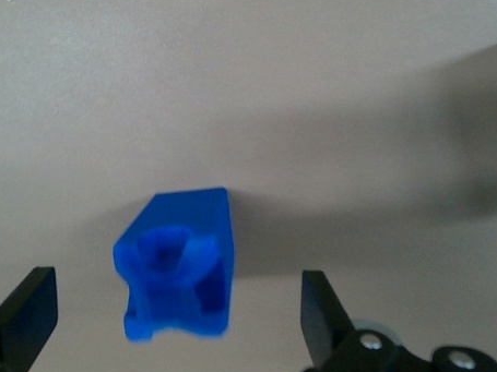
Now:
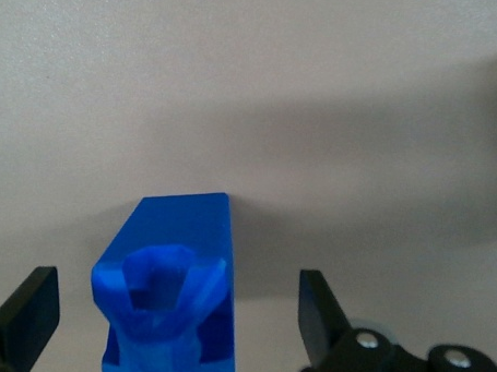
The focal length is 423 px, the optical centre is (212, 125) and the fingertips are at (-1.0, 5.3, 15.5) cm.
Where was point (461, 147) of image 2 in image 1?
[424, 140]
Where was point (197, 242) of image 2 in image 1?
[195, 224]
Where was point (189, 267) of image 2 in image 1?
[188, 241]
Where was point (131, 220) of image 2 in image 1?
[145, 210]
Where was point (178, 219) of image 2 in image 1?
[182, 209]
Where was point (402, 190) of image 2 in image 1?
[376, 179]
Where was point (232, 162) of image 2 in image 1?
[228, 161]
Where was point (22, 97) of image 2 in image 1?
[52, 114]
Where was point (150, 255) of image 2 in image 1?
[158, 235]
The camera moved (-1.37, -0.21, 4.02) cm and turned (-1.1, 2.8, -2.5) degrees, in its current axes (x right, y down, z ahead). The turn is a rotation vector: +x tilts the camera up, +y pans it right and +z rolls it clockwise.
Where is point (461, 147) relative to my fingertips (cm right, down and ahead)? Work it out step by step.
In image 1: (424, 140)
Lens distortion: small
Corrected for the turn = (424, 140) rotated by (1.1, -2.8, 2.5) degrees = (398, 140)
Disparity in x = 398 - 461 = -63 px
Pixels from centre = 398 - 212 = 186 px
Depth = (focal length * move right - pixels from centre * move ahead) / disparity = (423 * (-1.37) - 186 * 4.02) / (-63) = (-579.51 - 747.72) / (-63) = -1327.23 / (-63) = 21.1 cm
Right of the camera ≈ 12.6 cm
Down from the camera ≈ 1.2 cm
Offset = (right, down, depth) - fingertips = (12.6, 1.2, 21.1) - (-1.0, 5.3, 15.5) = (13.6, -4.1, 5.6) cm
Between the fingers? no
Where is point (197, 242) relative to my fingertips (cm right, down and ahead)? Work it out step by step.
In image 1: (195, 224)
Lens distortion: small
Corrected for the turn = (195, 224) rotated by (1.1, -2.8, 2.5) degrees = (170, 215)
Disparity in x = 170 - 197 = -27 px
Pixels from centre = 170 - 212 = -42 px
Depth = (focal length * move right - pixels from centre * move ahead) / disparity = (423 * (-1.37) - (-42) * 4.02) / (-27) = (-579.51 - (-168.84)) / (-27) = -410.67 / (-27) = 15.2 cm
Right of the camera = (x - centre x) * depth / focal length = (197 - 212) * 15.2 / 423 = -0.5 cm
Down from the camera = (y - centre y) * depth / focal length = (242 - 125) * 15.2 / 423 = 4.2 cm
Offset = (right, down, depth) - fingertips = (-0.5, 4.2, 15.2) - (-1.0, 5.3, 15.5) = (0.5, -1.1, -0.3) cm
Between the fingers? maybe
